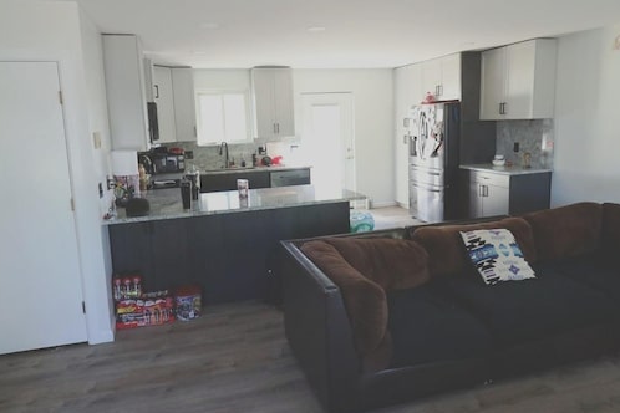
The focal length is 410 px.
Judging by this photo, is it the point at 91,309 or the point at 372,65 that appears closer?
the point at 91,309

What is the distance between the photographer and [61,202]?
2.83 metres

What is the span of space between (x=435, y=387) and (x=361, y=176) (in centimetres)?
517

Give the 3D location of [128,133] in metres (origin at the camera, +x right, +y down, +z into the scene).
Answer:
(-1.67, -0.67, 3.71)

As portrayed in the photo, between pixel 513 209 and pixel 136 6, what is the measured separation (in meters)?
4.41

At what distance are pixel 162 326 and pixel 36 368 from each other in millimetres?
868

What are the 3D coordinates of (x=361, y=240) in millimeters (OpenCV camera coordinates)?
(347, 229, 2833)

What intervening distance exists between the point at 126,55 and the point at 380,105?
15.0ft

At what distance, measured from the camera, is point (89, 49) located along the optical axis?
297 cm

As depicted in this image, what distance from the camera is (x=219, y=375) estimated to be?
8.67 feet

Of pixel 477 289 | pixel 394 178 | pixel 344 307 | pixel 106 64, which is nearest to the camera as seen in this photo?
pixel 344 307

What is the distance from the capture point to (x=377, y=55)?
17.9ft

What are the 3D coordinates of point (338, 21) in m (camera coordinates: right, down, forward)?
(0.24, -1.58, 3.46)

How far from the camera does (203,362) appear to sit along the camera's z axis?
9.13ft

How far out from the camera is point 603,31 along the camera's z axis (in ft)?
13.9

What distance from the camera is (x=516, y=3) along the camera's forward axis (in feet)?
10.2

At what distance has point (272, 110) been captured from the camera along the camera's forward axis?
20.5 feet

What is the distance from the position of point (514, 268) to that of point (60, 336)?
128 inches

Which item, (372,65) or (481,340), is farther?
(372,65)

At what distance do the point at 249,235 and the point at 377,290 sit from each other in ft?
5.84

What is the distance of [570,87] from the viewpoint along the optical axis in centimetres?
463

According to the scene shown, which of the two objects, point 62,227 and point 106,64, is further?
point 106,64

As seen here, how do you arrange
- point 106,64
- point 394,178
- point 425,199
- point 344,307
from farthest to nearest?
point 394,178
point 425,199
point 106,64
point 344,307
